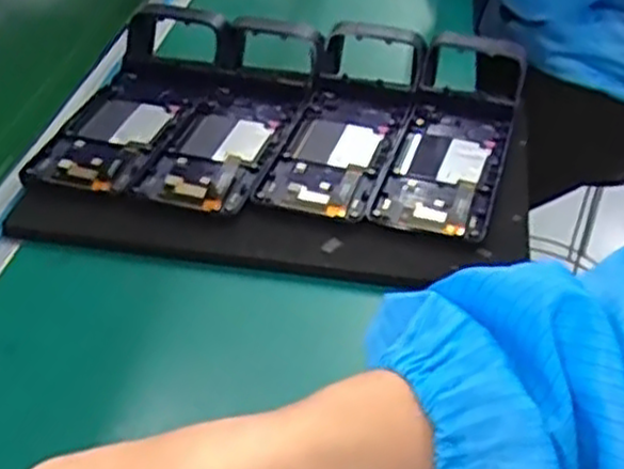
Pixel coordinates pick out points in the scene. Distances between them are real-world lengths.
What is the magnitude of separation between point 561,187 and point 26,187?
85.6cm

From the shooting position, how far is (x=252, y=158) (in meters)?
0.588

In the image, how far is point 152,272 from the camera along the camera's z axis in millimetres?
518

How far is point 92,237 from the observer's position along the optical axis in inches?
21.02

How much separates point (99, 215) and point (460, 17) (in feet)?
1.599

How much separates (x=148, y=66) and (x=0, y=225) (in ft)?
0.660

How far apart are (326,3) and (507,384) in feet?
2.547

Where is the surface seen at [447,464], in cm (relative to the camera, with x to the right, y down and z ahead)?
(4.3, 7.3, 25.5)

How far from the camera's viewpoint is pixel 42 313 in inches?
19.17

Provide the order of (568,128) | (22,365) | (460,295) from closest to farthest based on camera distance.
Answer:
(460,295), (22,365), (568,128)

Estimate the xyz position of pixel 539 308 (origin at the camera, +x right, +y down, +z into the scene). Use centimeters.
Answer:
(7.6, 2.5, 26.7)

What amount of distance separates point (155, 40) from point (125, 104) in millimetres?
89

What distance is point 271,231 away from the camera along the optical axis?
0.530 meters

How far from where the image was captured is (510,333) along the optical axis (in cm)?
27.2

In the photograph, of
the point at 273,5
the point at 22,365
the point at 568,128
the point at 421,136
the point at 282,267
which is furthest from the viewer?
the point at 568,128

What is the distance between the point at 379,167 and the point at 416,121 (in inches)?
2.68

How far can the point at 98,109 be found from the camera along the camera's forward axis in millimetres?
645

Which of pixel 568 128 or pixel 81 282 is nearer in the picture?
pixel 81 282

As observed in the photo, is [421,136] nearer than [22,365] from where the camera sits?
No

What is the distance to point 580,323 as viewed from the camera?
0.265 m

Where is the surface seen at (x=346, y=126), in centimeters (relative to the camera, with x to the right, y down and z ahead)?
(2.7, -8.4, 62.2)

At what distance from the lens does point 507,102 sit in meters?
0.632

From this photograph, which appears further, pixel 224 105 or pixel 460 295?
pixel 224 105
